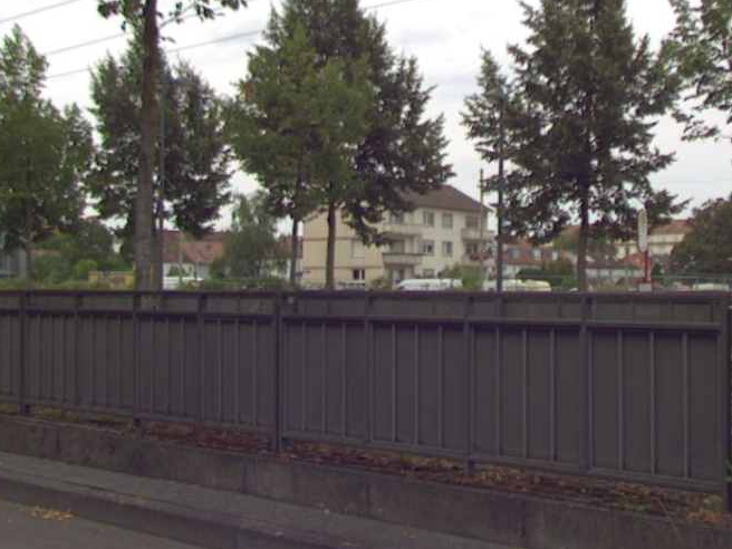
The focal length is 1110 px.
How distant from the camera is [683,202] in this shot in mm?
31523

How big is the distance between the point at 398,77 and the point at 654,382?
3444 centimetres

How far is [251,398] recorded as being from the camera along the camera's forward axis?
6885 mm

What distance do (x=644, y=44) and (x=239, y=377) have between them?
87.6 feet

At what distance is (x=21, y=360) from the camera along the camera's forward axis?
850 centimetres

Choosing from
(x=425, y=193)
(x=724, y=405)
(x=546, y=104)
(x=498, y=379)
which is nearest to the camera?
(x=724, y=405)

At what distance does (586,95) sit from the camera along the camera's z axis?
30064 millimetres

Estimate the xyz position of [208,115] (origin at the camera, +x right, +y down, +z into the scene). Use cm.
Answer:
(-634, -625, 4487)

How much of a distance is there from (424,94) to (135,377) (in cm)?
3222

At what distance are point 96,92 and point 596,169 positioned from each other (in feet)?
71.1

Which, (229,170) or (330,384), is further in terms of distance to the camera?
(229,170)

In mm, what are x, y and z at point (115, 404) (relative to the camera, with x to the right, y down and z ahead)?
(-1752, 879, 7810)

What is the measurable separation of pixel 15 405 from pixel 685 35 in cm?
1162

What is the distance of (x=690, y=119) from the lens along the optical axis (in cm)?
1725

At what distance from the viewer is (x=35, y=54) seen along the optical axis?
29707 millimetres

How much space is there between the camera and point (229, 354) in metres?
7.03

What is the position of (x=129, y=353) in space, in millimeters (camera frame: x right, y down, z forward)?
(-1617, 525, 7673)

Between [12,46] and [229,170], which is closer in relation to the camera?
[12,46]

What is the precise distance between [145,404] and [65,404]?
94 cm

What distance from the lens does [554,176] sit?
31699 millimetres

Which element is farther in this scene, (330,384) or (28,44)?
(28,44)

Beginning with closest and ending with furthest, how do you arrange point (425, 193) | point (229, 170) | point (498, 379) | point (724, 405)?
point (724, 405)
point (498, 379)
point (425, 193)
point (229, 170)

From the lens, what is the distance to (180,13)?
8.30 m
